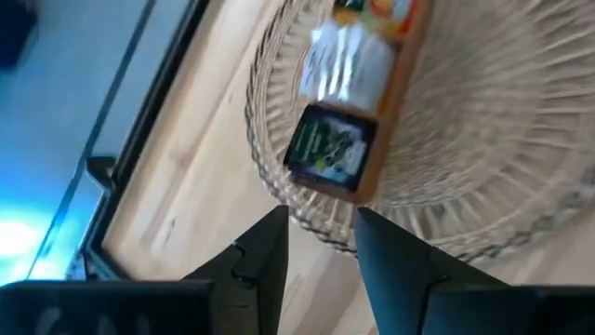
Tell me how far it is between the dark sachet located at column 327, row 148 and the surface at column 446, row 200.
129 millimetres or so.
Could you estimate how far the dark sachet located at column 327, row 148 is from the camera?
Maybe 287 millimetres.
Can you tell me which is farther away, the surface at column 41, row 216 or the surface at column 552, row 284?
The surface at column 41, row 216 is the more distant one.
